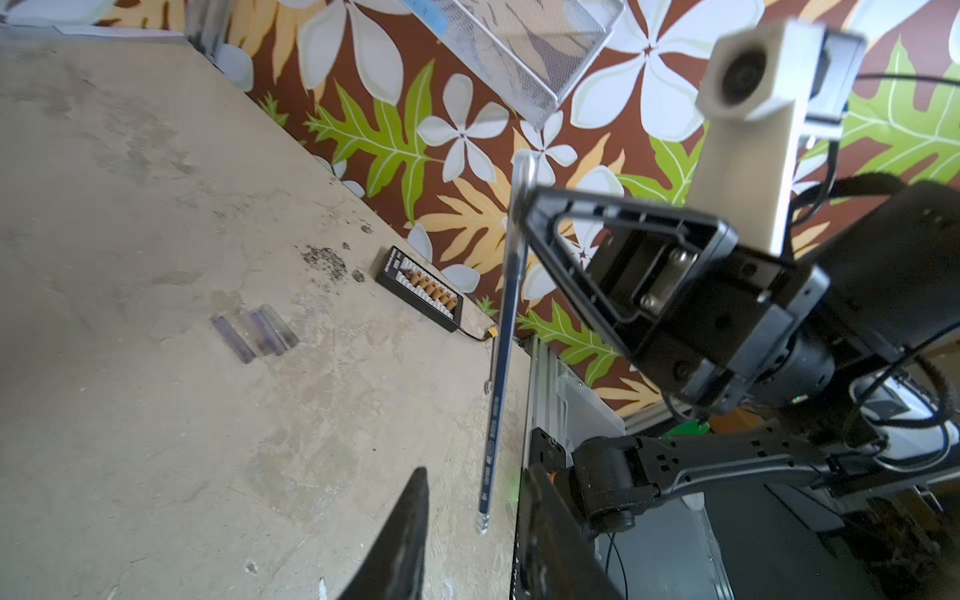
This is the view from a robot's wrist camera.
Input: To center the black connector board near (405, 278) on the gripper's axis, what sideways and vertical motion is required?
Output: 10.6 centimeters left and 11.2 centimeters down.
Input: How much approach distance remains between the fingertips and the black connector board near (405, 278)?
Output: Approx. 39.0 centimeters.
